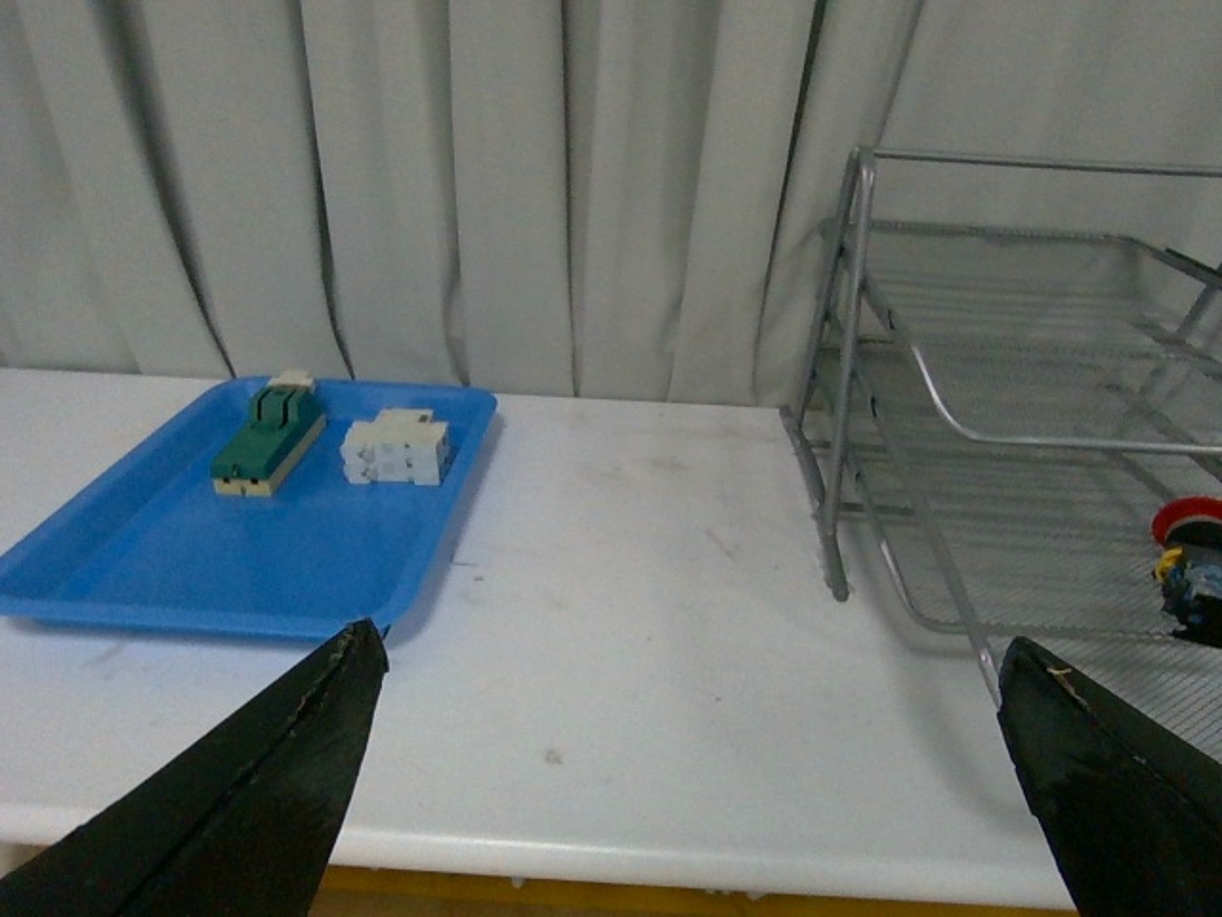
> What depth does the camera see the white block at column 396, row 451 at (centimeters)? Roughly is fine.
59
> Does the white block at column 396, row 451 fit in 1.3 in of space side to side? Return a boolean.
false
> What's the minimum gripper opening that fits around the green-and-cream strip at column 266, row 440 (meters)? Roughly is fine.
0.05
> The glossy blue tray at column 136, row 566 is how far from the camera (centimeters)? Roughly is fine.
52
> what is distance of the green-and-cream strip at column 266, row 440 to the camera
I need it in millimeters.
607
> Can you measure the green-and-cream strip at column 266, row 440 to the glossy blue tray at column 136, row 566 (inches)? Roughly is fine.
5
